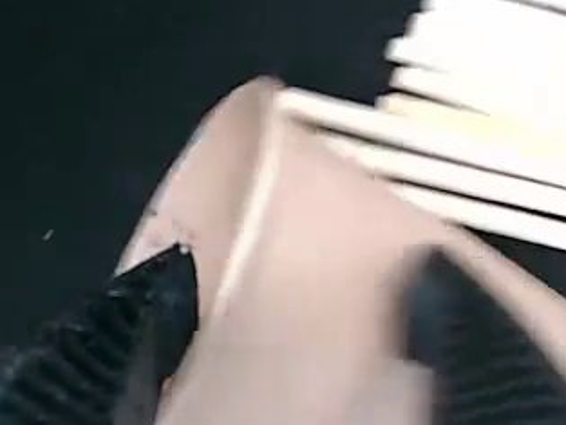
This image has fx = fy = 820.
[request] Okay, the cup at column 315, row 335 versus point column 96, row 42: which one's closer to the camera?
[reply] The cup at column 315, row 335
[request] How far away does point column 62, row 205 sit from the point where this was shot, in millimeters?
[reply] Roughly 182 mm
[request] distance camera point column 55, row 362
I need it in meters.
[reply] Roughly 0.107 m
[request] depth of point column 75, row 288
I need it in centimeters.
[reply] Roughly 19.2 cm
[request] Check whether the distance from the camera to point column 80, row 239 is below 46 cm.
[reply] Yes
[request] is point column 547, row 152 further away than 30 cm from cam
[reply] No
